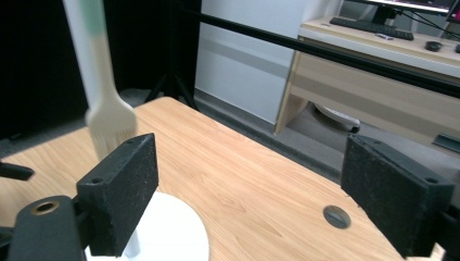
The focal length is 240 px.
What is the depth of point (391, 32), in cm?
134.3
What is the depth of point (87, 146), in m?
0.499
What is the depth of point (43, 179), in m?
0.417
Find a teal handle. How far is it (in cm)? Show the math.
Position in the image: (98, 25)
Edges: (83, 18), (104, 14)
Size in the image = √((104 − 83)² + (18 − 14)²) = 21 px
Real size ≈ 1.4 cm
Depth = focal length × real size ÷ size in the image = 240 × 1.4 ÷ 21 = 16.0 cm
